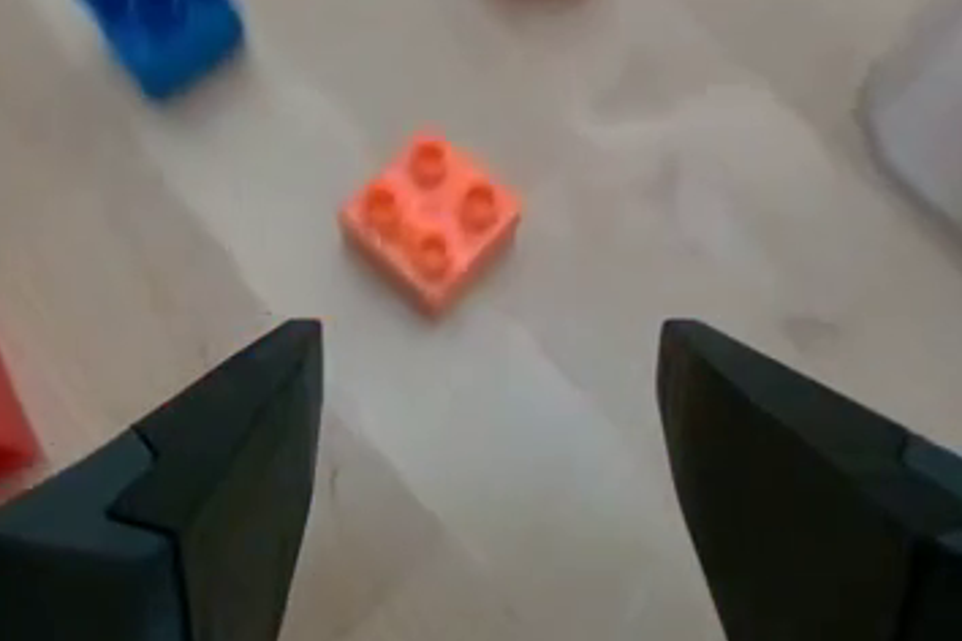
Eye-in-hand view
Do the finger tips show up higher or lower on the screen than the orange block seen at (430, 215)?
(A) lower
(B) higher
(A)
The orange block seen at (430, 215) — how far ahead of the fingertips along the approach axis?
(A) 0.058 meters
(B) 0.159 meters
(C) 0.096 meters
(C)
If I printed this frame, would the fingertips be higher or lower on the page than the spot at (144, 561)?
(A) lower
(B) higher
(B)
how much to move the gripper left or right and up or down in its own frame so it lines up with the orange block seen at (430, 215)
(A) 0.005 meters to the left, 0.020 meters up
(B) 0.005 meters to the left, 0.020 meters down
(B)
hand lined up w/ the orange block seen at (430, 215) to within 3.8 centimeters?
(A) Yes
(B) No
(A)
